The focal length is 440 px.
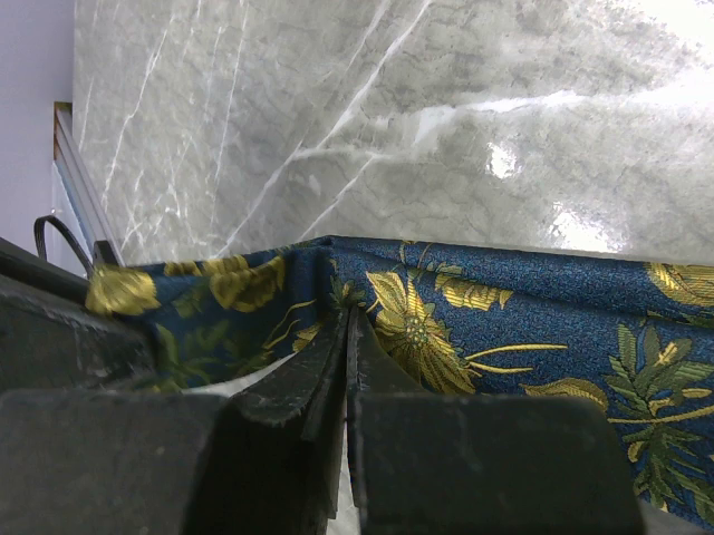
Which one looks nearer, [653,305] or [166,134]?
[653,305]

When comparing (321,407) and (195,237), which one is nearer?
(321,407)

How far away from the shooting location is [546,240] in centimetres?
10.4

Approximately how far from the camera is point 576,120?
9.5 cm

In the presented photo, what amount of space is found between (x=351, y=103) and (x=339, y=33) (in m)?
0.024

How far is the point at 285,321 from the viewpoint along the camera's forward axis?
0.472 ft

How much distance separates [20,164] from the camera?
0.496 meters

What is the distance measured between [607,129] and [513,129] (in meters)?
0.021

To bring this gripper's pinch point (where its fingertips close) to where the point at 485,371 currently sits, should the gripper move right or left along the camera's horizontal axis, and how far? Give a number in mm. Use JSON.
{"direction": "right", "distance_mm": 34}

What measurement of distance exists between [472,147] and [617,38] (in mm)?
39

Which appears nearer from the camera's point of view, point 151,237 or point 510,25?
point 510,25

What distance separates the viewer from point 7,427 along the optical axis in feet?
0.106

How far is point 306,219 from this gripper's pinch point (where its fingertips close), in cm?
4.7

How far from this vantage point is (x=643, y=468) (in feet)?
0.099

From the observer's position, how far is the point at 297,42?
161mm

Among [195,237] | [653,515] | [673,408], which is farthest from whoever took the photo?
[195,237]

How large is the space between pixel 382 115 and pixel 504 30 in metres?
0.044

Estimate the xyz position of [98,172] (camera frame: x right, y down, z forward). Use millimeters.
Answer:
(-243, -85, 395)

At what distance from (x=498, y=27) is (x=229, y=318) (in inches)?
4.18

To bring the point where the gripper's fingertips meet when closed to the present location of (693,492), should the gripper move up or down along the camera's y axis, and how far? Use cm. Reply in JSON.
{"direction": "down", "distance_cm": 2.3}

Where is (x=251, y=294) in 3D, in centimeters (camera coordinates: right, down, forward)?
(-3.5, 0.9, 13.6)

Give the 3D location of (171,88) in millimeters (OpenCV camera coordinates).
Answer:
(-112, -102, 250)

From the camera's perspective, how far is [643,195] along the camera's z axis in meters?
0.088

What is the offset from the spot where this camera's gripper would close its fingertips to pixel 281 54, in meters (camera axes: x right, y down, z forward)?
(-0.027, -0.101, 0.020)

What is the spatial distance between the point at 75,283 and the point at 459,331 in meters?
0.108

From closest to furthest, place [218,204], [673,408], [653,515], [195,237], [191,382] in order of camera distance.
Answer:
1. [653,515]
2. [673,408]
3. [191,382]
4. [218,204]
5. [195,237]

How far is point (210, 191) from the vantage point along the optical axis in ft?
0.759
